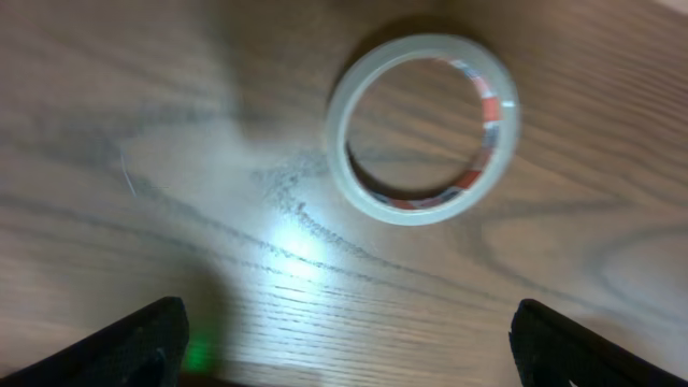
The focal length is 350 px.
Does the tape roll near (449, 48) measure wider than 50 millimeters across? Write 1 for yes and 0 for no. 1
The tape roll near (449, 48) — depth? The depth is 0.156 meters.
